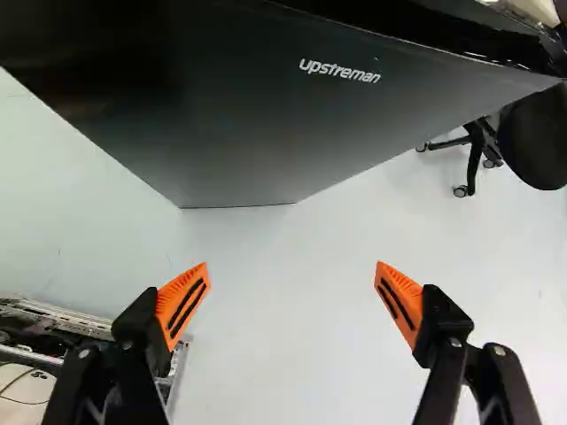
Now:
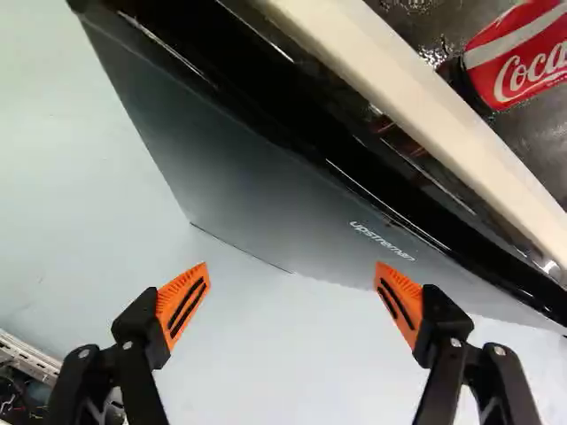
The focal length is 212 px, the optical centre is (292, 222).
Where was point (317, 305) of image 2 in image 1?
[325, 228]
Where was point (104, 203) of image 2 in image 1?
[92, 170]
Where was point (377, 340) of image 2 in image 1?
[389, 250]
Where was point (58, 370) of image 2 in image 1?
[101, 324]
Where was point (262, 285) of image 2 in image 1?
[268, 220]
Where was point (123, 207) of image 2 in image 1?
[112, 171]
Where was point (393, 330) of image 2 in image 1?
[403, 239]
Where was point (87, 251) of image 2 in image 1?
[92, 218]
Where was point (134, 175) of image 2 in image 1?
hidden
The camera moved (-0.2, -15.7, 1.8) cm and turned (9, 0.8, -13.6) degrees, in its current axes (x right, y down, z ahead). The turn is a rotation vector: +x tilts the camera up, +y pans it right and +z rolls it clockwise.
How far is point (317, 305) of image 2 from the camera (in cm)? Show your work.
Match in image 1: (325, 228)
Lens distortion: small
Without the rotation = (325, 228) rotated by (-9, -0.8, 13.6) degrees = (316, 269)
Parallax in y = 269 - 305 = -36 px
Pixels from centre = 269 - 222 = 47 px
Depth = (focal length × move down - pixels from centre × move ahead) / parallax = (212 × (-15.7) - 47 × 1.8) / (-36) = (-3328.4 - 84.6) / (-36) = -3413 / (-36) = 94.8 cm
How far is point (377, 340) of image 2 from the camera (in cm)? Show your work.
Match in image 1: (389, 250)
Lens distortion: small
Without the rotation = (389, 250) rotated by (-9, -0.8, 13.6) degrees = (376, 307)
Parallax in y = 307 - 340 = -33 px
Pixels from centre = 307 - 222 = 85 px
Depth = (focal length × move down - pixels from centre × move ahead) / parallax = (212 × (-15.7) - 85 × 1.8) / (-33) = (-3328.4 - 153) / (-33) = -3481.4 / (-33) = 105.5 cm
